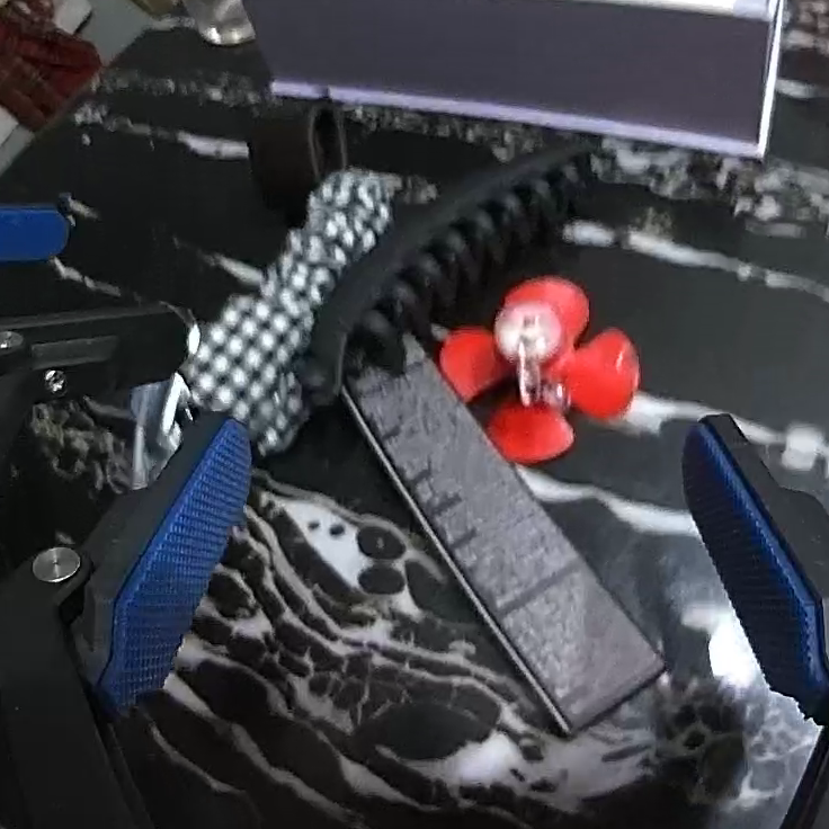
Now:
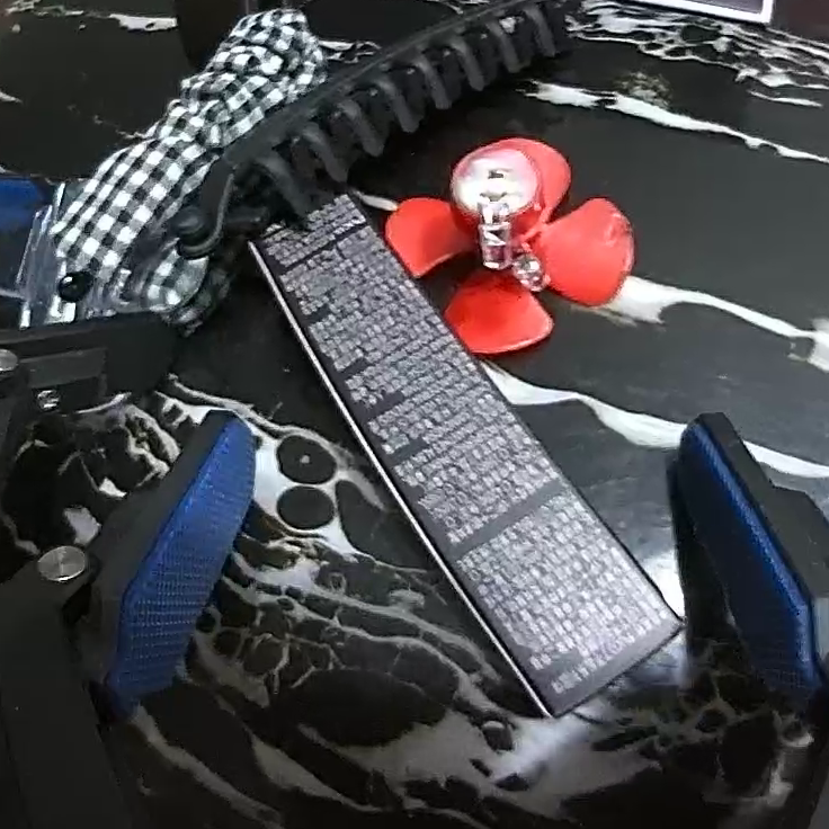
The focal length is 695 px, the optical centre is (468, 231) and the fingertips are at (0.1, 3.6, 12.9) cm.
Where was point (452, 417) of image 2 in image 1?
[498, 513]
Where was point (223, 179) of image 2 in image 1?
[338, 340]
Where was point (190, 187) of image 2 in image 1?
[300, 340]
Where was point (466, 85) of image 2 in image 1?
[516, 238]
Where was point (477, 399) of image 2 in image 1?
[516, 498]
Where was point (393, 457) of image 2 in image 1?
[454, 543]
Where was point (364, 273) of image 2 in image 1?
[427, 400]
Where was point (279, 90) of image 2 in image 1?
[362, 247]
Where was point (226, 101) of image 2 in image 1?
[323, 264]
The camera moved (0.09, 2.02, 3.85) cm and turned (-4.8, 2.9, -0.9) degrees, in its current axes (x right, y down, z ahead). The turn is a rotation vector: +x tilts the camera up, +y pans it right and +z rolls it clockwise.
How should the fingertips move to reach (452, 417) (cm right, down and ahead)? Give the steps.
In image 1: (498, 513)
Lens distortion: too large to triangulate
Estimated depth ≈ 11.7 cm
Right of the camera = (x − centre x) × depth / focal length = (452 − 468) × 11.7 / 695 = -0.3 cm
Down from the camera = (y − centre y) × depth / focal length = (417 − 231) × 11.7 / 695 = 3.1 cm
From the fingertips = (right, down, depth) − fingertips = (-0.3, 3.1, 11.7) − (0.1, 3.6, 12.9) = (-0.4, -0.5, -1.2) cm
If I closed now, would that point be between the fingertips? yes
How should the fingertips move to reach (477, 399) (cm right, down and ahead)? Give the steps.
In image 1: (516, 498)
Lens distortion: too large to triangulate
Estimated depth ≈ 11.9 cm
Right of the camera = (x − centre x) × depth / focal length = (477 − 468) × 11.9 / 695 = 0.2 cm
Down from the camera = (y − centre y) × depth / focal length = (399 − 231) × 11.9 / 695 = 2.9 cm
From the fingertips = (right, down, depth) − fingertips = (0.2, 2.9, 11.9) − (0.1, 3.6, 12.9) = (0.1, -0.7, -1.0) cm
If I closed now, would that point be between the fingertips? yes
